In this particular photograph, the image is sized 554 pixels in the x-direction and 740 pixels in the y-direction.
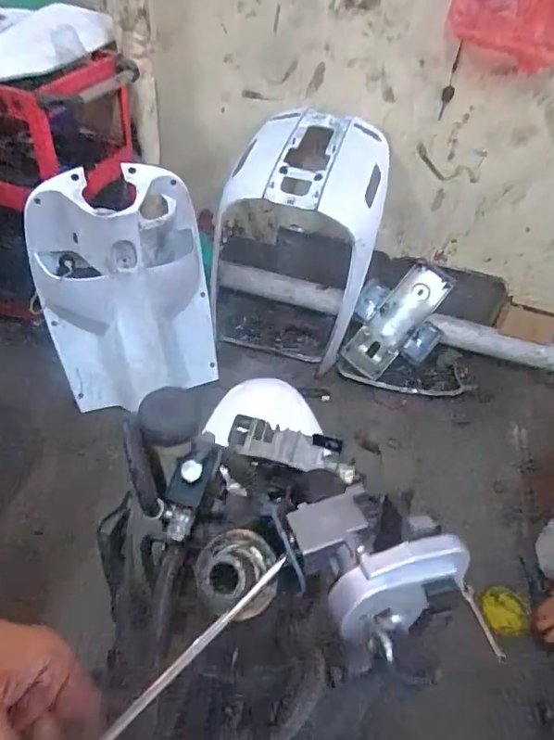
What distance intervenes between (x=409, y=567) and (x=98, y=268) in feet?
3.54

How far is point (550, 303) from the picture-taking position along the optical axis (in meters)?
1.47

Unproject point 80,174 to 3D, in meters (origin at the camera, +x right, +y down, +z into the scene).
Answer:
(-0.420, -0.416, 1.100)

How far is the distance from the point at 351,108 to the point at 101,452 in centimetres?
109.7

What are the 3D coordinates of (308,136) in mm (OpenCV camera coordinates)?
(77, -581, 1283)

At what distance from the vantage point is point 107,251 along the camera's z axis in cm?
114.2

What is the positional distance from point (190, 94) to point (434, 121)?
2.324 ft

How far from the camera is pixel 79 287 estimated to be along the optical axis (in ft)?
3.96

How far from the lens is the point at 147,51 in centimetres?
128.9

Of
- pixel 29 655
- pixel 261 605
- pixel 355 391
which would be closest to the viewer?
pixel 29 655

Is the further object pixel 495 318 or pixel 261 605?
pixel 495 318

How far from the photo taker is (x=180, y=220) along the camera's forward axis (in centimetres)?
124.2

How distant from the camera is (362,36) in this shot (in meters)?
1.18

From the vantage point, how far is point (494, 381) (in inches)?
59.95

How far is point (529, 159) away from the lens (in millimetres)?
1266

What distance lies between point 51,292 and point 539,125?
1209 millimetres

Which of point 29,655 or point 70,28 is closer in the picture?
point 29,655

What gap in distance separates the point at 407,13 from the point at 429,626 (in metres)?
1.29

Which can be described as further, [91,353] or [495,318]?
[495,318]

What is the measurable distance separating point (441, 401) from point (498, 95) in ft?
2.56

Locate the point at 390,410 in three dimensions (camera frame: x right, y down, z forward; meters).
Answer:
(0.323, 0.115, 1.465)

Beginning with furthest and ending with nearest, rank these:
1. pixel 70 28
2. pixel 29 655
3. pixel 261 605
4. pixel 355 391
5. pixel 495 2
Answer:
pixel 355 391
pixel 70 28
pixel 495 2
pixel 261 605
pixel 29 655

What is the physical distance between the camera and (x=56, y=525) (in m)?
1.22
